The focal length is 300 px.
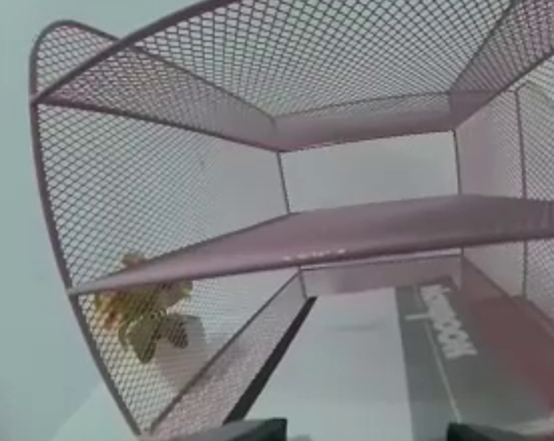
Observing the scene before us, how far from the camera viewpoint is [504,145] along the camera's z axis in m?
0.306

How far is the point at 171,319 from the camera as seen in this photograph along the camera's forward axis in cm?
30.3

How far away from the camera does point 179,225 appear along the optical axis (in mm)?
539

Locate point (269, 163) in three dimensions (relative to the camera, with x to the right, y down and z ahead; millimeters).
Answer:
(-12, -88, 485)

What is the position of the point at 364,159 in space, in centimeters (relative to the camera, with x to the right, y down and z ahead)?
(10.6, -7.9, 37.2)

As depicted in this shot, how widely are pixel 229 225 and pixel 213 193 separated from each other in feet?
0.193

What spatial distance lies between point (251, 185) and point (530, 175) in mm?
399

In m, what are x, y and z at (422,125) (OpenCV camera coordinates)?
(0.169, -0.123, 0.340)

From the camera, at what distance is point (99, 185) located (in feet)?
1.908

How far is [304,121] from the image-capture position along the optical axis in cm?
38.9

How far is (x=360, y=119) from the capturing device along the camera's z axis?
1.202 feet

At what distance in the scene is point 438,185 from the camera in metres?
0.343

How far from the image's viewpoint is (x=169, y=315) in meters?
0.302

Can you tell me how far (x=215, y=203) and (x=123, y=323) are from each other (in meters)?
0.271

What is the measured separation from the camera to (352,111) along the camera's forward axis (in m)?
0.368

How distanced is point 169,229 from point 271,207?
18.8 centimetres
